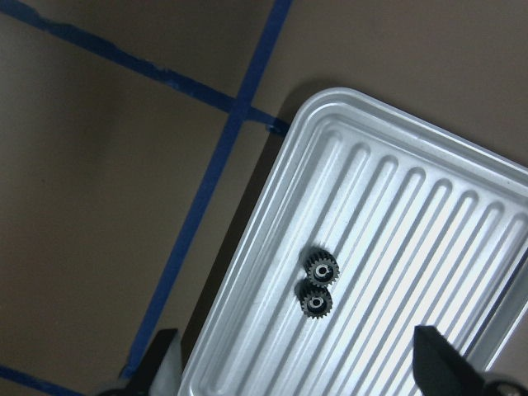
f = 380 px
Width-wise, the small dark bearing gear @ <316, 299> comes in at 0.9 in.
